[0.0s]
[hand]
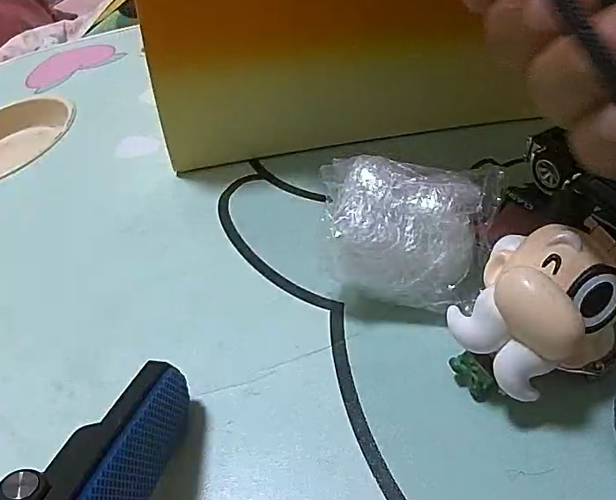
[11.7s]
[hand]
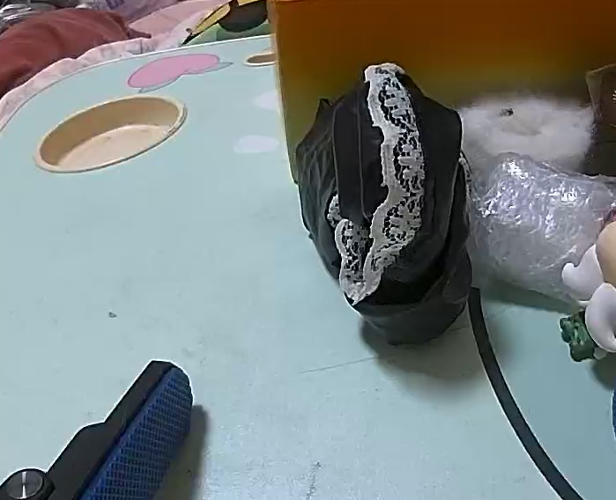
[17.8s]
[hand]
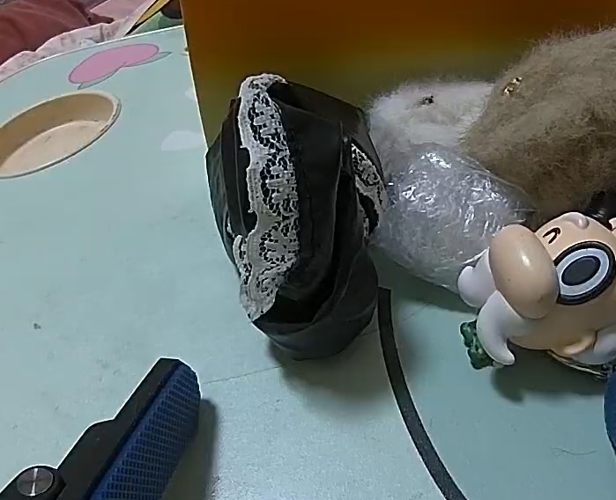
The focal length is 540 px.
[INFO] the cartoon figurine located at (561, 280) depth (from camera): 4 in
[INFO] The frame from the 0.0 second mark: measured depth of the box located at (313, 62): 7 in
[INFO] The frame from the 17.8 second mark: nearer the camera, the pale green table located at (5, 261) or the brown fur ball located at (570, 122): The brown fur ball
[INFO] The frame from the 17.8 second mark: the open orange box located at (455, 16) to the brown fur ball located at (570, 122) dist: 3 in
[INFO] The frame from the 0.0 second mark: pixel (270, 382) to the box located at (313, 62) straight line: 4 in
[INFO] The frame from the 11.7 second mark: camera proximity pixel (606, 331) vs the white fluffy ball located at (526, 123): Pixel (606, 331)
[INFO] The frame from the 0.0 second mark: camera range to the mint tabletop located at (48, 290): 7 in
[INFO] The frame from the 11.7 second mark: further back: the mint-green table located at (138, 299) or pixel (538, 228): The mint-green table located at (138, 299)
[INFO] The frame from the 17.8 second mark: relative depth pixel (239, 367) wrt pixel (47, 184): -3 in
